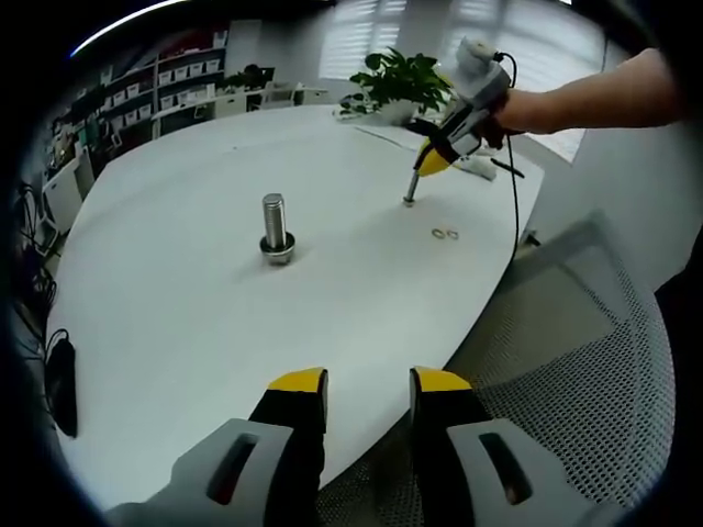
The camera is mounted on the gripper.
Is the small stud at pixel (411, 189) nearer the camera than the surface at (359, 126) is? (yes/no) Yes.
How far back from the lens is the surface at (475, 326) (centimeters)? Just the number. 21.0
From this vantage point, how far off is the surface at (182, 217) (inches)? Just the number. 9.8
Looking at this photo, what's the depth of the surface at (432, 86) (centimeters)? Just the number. 73.4
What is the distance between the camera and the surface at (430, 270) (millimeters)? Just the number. 251
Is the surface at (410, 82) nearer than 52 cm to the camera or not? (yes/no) No.
